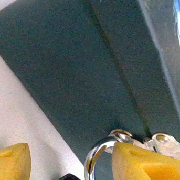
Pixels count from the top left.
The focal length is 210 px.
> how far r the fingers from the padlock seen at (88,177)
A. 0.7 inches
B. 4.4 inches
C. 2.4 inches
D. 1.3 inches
A
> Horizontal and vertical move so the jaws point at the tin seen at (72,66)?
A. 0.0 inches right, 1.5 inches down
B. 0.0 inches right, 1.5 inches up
B
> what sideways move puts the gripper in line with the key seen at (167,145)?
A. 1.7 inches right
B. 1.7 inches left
A
